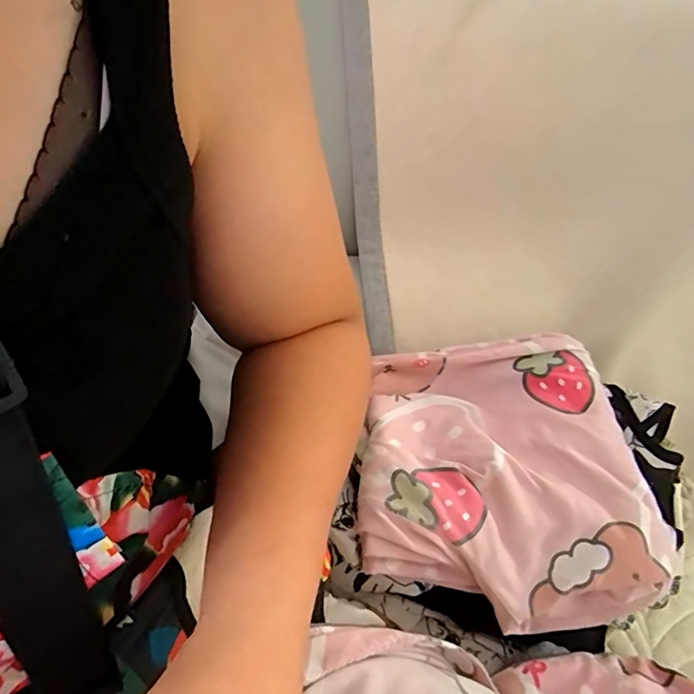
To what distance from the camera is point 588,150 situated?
428 millimetres

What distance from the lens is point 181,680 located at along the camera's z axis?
0.128 m

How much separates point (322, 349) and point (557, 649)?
0.262 meters

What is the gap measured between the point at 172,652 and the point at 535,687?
0.730ft

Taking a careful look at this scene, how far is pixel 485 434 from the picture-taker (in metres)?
0.353

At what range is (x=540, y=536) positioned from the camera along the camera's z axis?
30.7 centimetres

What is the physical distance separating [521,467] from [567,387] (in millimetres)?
85

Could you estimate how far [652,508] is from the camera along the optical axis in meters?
0.321

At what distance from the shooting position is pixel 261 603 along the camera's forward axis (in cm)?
15.0

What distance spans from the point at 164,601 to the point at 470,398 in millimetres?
268

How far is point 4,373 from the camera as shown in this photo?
117mm

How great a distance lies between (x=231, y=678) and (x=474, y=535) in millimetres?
212

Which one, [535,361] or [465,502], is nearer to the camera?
[465,502]

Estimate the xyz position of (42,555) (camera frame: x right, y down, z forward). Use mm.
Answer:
(-92, 63, 134)

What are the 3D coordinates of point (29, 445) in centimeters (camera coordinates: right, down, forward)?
(-8.8, 2.7, 12.5)

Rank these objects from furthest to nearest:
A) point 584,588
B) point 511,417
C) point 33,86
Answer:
point 511,417
point 584,588
point 33,86

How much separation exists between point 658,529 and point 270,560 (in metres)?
0.287

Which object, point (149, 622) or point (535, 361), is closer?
point (149, 622)

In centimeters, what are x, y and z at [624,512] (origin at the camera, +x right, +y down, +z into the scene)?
(18.8, 11.3, 31.2)

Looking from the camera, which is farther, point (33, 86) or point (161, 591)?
point (161, 591)

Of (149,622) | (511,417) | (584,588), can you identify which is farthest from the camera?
(511,417)

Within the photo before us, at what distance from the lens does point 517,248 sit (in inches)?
22.85

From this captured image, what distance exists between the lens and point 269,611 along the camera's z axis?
150 mm
